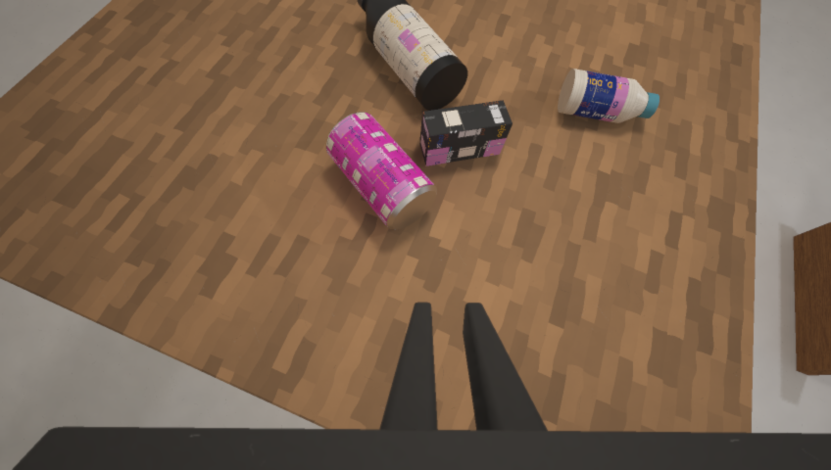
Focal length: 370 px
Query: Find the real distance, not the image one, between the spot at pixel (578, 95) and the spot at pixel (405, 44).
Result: 8.6 inches.
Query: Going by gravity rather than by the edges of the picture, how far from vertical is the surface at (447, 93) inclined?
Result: 0°.
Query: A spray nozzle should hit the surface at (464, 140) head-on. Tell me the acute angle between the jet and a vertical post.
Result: 90°.
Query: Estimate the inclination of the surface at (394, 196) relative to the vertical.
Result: 60°.
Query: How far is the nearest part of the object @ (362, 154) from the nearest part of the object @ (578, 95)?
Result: 8.2 inches.
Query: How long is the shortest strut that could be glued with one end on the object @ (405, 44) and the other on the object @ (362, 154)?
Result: 2.6 inches.
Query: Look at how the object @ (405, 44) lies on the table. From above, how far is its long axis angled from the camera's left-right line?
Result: 57°.
